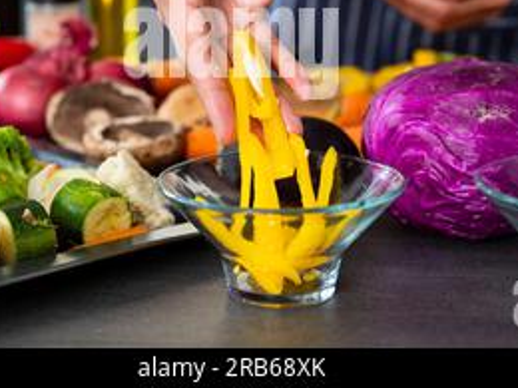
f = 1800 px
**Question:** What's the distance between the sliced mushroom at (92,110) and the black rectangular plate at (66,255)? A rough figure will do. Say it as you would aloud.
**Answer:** Forty-one centimetres

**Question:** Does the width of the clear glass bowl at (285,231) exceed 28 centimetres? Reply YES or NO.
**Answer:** NO

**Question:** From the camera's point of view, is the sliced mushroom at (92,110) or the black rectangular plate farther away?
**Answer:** The sliced mushroom

